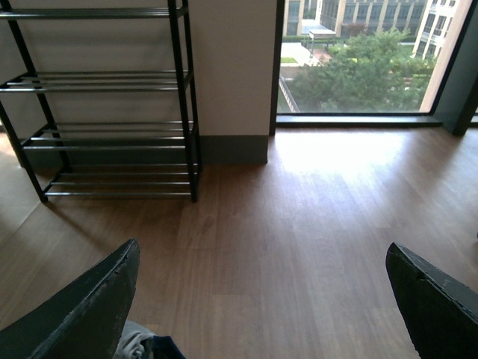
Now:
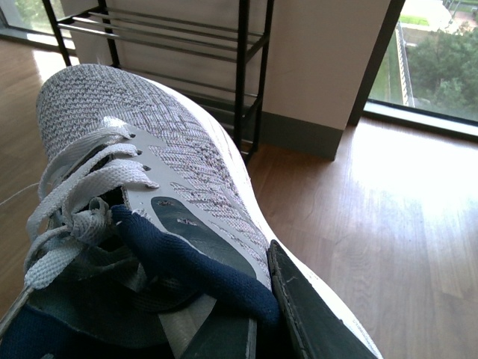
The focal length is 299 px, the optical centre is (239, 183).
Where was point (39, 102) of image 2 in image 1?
out of view
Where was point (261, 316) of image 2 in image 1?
on the gripper
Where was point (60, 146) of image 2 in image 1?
out of view
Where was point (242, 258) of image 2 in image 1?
moved
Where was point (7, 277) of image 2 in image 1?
out of view
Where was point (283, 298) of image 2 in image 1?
on the gripper
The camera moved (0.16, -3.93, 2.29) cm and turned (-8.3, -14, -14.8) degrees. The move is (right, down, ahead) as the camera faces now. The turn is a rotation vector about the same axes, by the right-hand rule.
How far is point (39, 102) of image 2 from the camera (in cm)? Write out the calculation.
In image 1: out of view, so can't triangulate
Depth ≈ 17.2 cm
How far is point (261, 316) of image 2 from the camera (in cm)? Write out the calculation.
In image 1: it moves with the camera, so can't triangulate
Depth ≈ 6.5 cm
